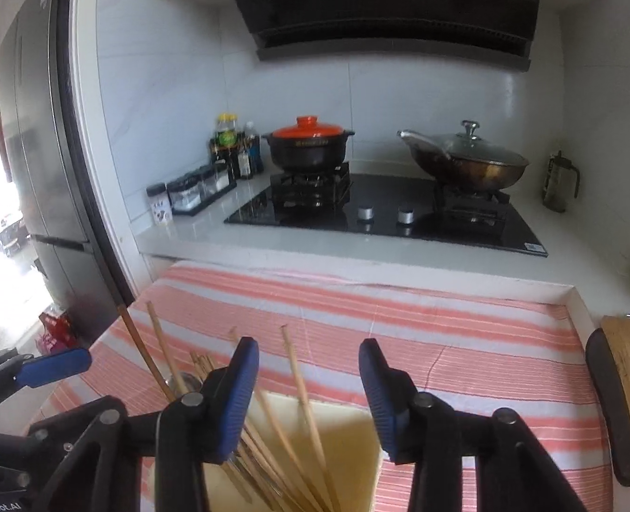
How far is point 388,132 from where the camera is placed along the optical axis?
0.901 meters

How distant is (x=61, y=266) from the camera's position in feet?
2.879

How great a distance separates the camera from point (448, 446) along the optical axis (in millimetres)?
58

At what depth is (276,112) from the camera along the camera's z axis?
97.0 cm

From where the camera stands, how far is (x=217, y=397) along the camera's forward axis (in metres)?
0.078

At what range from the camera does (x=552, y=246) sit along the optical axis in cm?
50.6

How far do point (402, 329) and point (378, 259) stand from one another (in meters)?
0.133

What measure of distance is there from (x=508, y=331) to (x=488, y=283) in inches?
3.78

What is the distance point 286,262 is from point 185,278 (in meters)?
0.227

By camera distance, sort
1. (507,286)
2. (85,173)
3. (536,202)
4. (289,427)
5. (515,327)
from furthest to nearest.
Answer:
(536,202)
(85,173)
(507,286)
(515,327)
(289,427)

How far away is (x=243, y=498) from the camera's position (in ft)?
0.698

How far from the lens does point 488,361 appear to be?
0.347 m

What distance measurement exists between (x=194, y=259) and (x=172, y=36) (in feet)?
2.348

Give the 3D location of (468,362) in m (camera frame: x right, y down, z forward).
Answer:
(0.223, 0.150, 0.353)

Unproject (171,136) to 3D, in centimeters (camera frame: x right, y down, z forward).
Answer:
(-43.3, -36.9, 74.6)

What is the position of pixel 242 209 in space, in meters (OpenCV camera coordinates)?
(-0.186, -0.122, 0.728)

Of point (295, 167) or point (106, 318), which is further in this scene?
point (106, 318)

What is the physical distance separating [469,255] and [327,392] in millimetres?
365

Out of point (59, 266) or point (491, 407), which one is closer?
point (491, 407)

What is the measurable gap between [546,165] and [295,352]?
1.029 m

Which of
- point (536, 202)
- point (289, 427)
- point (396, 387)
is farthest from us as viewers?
point (536, 202)

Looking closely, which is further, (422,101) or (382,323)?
(422,101)

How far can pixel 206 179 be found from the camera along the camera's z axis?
80.0 cm
